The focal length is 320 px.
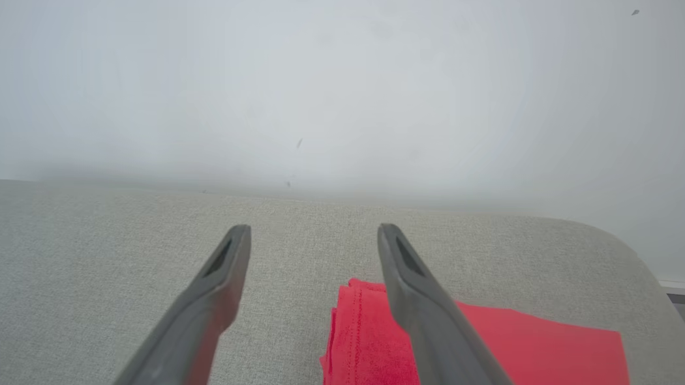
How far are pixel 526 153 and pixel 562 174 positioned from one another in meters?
0.07

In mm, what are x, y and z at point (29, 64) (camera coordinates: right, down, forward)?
(-498, -205, 467)

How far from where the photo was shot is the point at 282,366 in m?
0.26

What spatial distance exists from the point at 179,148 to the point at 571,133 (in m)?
0.59

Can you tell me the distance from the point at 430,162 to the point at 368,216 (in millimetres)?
155

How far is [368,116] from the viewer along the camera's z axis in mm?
455

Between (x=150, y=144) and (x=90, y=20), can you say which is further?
(x=150, y=144)

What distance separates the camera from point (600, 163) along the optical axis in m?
0.45

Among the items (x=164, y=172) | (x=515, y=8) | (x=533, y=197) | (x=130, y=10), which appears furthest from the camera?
(x=164, y=172)

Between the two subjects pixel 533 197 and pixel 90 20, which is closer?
pixel 90 20

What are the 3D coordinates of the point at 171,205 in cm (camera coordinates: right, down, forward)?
(-22.0, 1.7, 39.9)

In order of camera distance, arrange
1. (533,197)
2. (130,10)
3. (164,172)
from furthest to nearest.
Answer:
(164,172) → (533,197) → (130,10)

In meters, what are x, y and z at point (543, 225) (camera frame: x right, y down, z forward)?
(0.250, 0.042, 0.410)

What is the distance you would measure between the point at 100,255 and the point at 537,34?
21.00 inches

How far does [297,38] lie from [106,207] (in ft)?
1.07

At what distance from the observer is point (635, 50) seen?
35.2 cm

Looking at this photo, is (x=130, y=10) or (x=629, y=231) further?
(x=629, y=231)

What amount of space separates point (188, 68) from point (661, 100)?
59.7 cm

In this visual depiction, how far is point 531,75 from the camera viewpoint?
15.26 inches

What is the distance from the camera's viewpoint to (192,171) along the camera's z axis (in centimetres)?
57.7

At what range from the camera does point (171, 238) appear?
13.90 inches

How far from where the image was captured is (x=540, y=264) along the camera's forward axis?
35.4cm

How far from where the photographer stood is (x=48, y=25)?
0.42 meters
